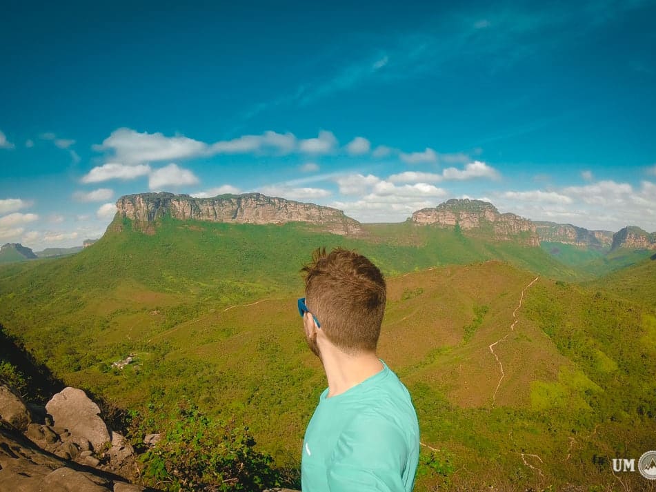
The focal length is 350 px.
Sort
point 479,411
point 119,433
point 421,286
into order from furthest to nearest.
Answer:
1. point 421,286
2. point 479,411
3. point 119,433

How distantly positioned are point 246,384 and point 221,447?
32026 millimetres

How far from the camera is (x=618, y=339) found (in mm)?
35261

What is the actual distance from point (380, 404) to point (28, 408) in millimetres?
10398

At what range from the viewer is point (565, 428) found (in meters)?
25.8

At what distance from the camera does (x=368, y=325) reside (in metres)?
2.10

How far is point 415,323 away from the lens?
137ft

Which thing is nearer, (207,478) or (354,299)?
(354,299)

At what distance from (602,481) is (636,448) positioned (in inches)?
363

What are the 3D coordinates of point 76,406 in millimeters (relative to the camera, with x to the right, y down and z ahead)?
(-6500, 4213, 9453)

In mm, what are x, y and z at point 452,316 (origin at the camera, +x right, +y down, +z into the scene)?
(15747, 9013, 42943)

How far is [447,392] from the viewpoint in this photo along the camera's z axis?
99.0 ft

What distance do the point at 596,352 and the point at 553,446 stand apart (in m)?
15.6

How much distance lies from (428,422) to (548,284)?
29.2m

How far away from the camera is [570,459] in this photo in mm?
22561

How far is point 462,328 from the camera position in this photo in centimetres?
4210

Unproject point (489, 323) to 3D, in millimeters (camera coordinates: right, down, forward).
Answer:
(19564, 9548, 40864)

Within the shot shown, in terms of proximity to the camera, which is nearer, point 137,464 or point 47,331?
point 137,464

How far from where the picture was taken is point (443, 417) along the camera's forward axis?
27.7 m

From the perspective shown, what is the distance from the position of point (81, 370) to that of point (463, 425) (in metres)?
42.2

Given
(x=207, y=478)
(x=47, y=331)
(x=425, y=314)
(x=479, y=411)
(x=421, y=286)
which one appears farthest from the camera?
(x=47, y=331)

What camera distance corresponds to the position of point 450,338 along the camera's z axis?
40.4 m

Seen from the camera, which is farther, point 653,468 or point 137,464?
point 653,468
